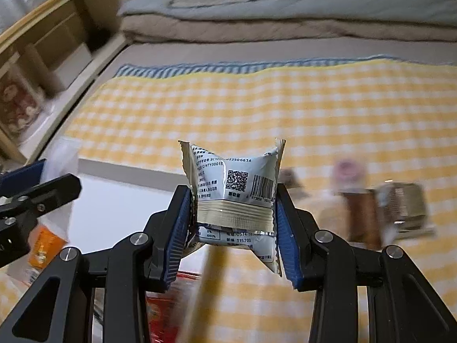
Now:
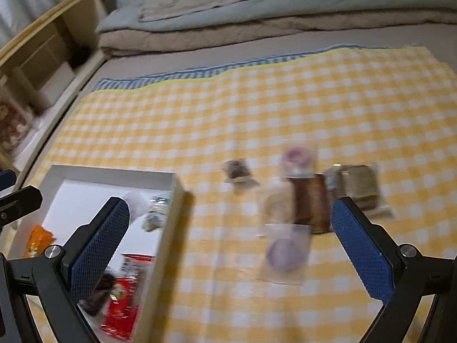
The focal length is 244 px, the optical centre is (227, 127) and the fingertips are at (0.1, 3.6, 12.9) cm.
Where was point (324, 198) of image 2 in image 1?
[375, 214]
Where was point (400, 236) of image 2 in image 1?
[441, 255]
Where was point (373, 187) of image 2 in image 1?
[422, 206]
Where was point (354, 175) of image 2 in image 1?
[408, 194]
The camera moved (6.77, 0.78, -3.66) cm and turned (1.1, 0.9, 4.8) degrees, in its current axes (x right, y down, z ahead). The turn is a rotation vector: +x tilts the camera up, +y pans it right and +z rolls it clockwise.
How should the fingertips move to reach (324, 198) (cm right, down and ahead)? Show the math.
Same point in image 1: (375, 214)
Lens distortion: too large to triangulate
Depth by eye ≈ 29.2 cm
Right of the camera ≈ 12.6 cm
Down from the camera ≈ 9.2 cm
From the fingertips = (right, down, depth) − fingertips = (12.6, 9.2, 29.2) − (0.1, 3.6, 12.9) = (12.5, 5.6, 16.3) cm
Between the fingers? no
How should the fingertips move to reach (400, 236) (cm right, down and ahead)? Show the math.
Same point in image 1: (441, 255)
Lens distortion: too large to triangulate
Depth by eye ≈ 22.4 cm
Right of the camera ≈ 21.6 cm
Down from the camera ≈ 13.5 cm
From the fingertips = (right, down, depth) − fingertips = (21.6, 13.5, 22.4) − (0.1, 3.6, 12.9) = (21.5, 9.9, 9.5) cm
Between the fingers? no
